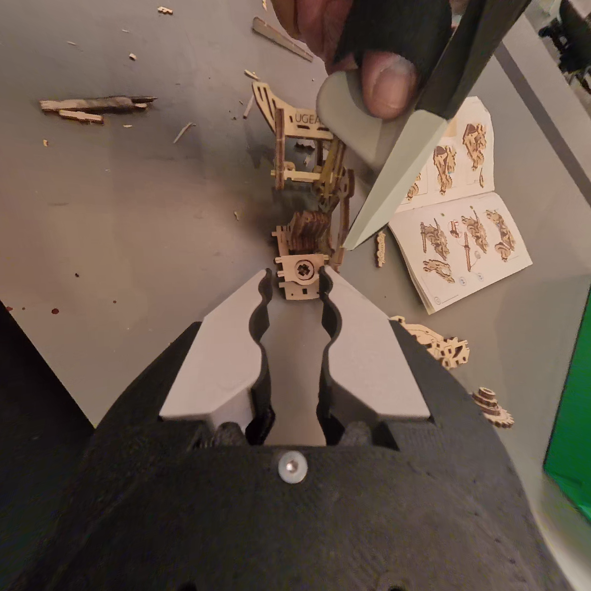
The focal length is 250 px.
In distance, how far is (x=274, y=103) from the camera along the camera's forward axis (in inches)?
4.86

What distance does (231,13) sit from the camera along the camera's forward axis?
0.636ft

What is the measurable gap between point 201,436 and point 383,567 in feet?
0.140

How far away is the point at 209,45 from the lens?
0.181 m

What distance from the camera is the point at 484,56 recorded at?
8.7 centimetres

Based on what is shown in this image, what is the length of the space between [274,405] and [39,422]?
106 mm

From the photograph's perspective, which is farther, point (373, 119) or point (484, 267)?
point (484, 267)

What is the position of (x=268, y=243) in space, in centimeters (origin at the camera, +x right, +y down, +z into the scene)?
(-1.8, -3.4, 16.4)

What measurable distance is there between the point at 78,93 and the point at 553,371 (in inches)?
16.92

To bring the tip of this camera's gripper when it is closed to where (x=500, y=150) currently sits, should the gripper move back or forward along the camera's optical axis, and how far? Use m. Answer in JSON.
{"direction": "forward", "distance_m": 0.141}

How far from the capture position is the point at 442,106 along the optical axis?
0.096 meters

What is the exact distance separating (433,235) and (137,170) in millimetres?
221

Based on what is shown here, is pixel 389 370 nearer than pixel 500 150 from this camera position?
Yes

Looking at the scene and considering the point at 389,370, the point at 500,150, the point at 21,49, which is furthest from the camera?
the point at 500,150

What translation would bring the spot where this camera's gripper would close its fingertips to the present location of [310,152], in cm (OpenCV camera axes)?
(1.1, -9.6, 4.0)

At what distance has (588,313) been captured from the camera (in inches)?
10.81

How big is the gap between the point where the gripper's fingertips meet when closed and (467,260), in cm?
16.5

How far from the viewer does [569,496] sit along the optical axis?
20.2 cm

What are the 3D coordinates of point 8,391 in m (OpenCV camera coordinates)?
(-0.124, 0.041, 0.107)

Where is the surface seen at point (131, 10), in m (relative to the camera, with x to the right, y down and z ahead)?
(-0.108, -0.189, 0.164)

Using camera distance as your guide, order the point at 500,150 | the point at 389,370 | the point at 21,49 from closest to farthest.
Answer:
the point at 389,370
the point at 21,49
the point at 500,150

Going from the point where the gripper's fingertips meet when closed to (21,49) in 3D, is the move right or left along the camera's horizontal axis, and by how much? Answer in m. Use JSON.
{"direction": "left", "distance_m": 0.151}

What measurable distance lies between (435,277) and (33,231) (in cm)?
25.3

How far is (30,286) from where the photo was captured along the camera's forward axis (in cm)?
11.6

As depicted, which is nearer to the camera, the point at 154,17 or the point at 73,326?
the point at 73,326

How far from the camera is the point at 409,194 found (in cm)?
21.3
